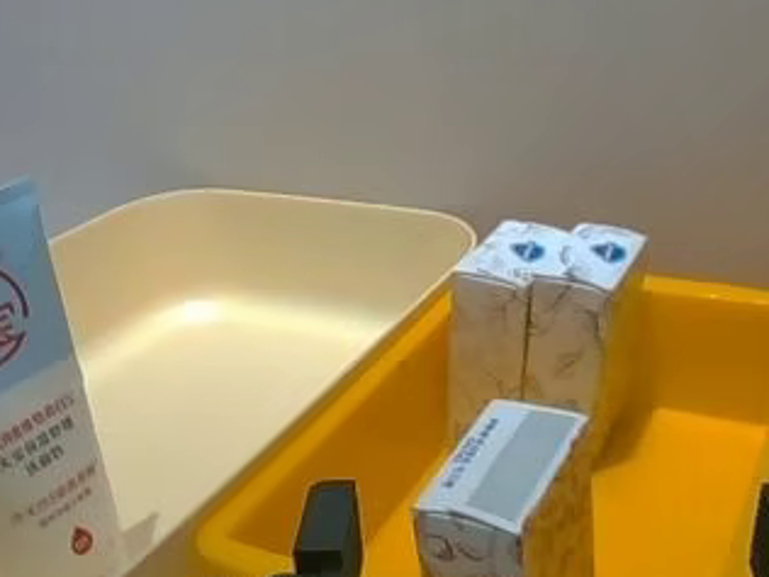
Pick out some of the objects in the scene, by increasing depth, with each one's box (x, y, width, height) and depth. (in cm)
- small white box: [523, 224, 124, 222], 40.5 cm
- small white box: [448, 222, 129, 219], 41.1 cm

